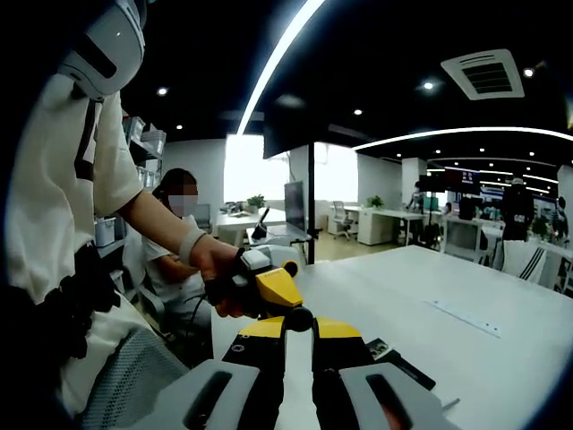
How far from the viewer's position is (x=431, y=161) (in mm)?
4907

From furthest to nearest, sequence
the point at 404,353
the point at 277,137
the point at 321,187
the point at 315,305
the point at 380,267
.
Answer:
the point at 321,187 → the point at 277,137 → the point at 380,267 → the point at 315,305 → the point at 404,353

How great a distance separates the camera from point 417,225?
3.464 meters

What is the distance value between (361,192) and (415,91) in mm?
3604

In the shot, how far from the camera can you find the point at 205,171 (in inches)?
150.76

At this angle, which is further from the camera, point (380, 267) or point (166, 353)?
point (380, 267)

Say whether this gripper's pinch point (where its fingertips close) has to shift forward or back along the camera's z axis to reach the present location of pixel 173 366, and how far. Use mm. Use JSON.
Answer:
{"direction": "forward", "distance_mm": 39}

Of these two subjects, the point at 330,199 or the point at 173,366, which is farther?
the point at 330,199

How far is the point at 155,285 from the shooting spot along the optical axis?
2.431ft

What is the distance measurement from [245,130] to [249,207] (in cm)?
219.0

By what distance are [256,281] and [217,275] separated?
0.116 metres

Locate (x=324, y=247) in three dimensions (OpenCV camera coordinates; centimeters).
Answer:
(61.6, 43.6, 384.7)

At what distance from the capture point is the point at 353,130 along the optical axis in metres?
4.340

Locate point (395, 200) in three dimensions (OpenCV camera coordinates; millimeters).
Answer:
(3503, -915, 5891)

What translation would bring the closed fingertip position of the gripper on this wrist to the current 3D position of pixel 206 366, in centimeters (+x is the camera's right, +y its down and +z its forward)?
(-3.6, -1.0, -7.6)

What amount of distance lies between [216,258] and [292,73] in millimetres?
2968

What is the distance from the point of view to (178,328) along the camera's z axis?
0.741 meters

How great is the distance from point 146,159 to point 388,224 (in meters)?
4.924

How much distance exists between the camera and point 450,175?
6.634 ft

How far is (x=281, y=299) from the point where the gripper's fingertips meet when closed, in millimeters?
19

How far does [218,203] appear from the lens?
401.2 centimetres

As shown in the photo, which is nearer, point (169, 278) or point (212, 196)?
point (169, 278)

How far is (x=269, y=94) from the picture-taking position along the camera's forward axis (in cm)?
270.9

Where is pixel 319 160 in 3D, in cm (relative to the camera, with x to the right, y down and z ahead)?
(68.5, -183.1, 502.7)

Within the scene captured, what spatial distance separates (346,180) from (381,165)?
162.8 centimetres

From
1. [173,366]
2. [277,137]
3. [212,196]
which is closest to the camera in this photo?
[173,366]

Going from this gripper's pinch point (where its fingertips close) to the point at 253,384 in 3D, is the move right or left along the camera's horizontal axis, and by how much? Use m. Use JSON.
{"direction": "left", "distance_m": 0.017}
